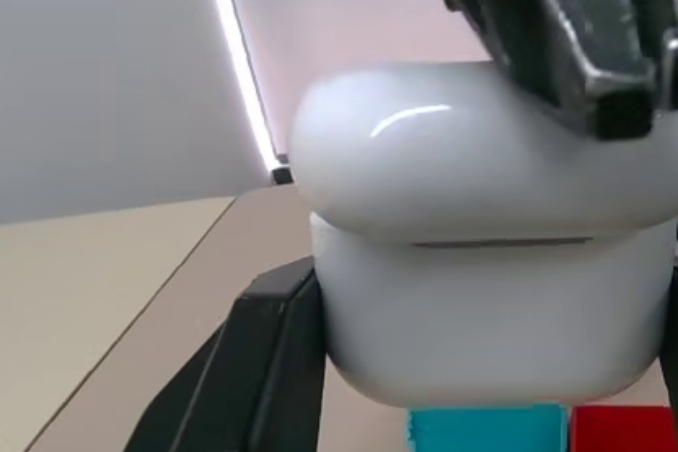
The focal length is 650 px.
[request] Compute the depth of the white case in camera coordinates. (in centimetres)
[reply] about 8 centimeters
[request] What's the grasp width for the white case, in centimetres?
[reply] about 5 centimeters
